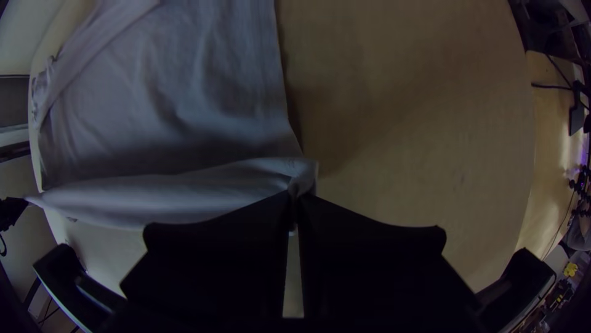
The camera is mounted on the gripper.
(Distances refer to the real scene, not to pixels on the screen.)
How far from the spot at pixel (x=443, y=98) is the spot at pixel (x=413, y=15)? A rough figure will do.
75 millimetres.

Determine whether the spot at pixel (x=162, y=107) or the spot at pixel (x=413, y=15) is closer to the camera.
The spot at pixel (x=413, y=15).

what's the real distance the spot at pixel (x=412, y=202) to the spot at pixel (x=320, y=100)
A rough figure will do.
115 millimetres.

Now find how far the spot at pixel (x=139, y=28) is from the spot at pixel (x=187, y=55). A rough figure will do.
87 millimetres.

Could you estimate how far the spot at pixel (x=139, y=28) is from the camera? A rough figure will do.
156 millimetres.

How far off is the spot at pixel (x=187, y=55) from whoever took this picture? A rough figure will do.
154 millimetres.

